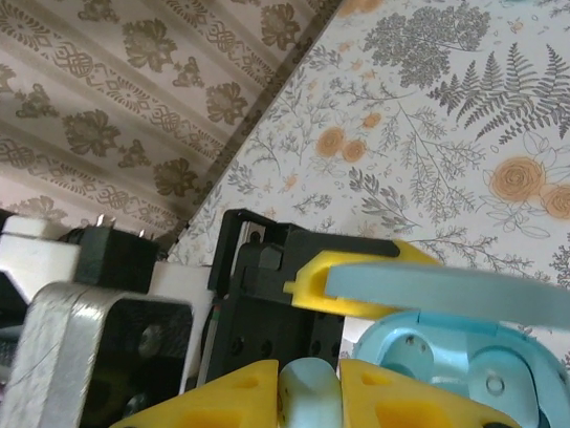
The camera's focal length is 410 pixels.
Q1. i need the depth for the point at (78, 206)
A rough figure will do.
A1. 0.60 m

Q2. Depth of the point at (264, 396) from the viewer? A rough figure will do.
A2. 0.07 m

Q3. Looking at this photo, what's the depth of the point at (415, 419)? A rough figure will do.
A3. 0.07 m

